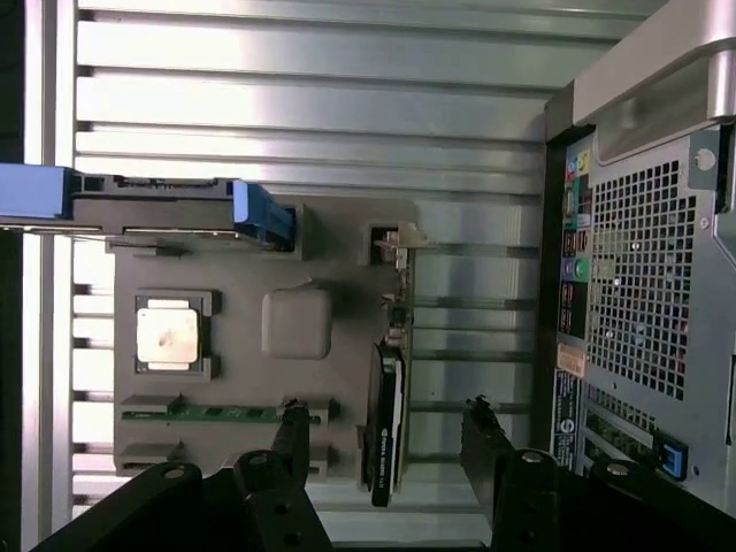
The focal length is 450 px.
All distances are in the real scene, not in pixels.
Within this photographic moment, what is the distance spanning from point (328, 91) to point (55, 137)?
0.203m

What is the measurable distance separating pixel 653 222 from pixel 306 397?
246 mm

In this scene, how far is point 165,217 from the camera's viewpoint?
0.178 meters

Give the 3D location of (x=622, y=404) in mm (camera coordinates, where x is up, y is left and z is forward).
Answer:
(-67, -140, 246)

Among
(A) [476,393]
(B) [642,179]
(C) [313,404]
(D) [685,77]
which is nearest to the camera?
(D) [685,77]

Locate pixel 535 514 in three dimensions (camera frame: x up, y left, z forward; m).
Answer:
(-0.043, -0.031, 0.083)

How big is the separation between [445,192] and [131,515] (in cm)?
29.4

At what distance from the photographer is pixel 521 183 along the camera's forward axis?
0.336 m

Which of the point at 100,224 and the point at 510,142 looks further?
the point at 510,142

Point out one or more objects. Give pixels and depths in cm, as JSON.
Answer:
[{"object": "grey tray", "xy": [240, 368], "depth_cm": 33.1}, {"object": "gpu", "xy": [389, 442], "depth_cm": 26.1}]

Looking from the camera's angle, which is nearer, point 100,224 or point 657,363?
point 100,224

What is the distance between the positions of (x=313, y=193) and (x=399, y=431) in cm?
17.8

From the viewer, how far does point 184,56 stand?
1.081 feet

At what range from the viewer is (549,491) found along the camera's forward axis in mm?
91

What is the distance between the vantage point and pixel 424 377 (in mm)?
342

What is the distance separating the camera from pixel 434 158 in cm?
33.5

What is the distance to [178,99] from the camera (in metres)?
0.330

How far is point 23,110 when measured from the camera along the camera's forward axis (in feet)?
1.080
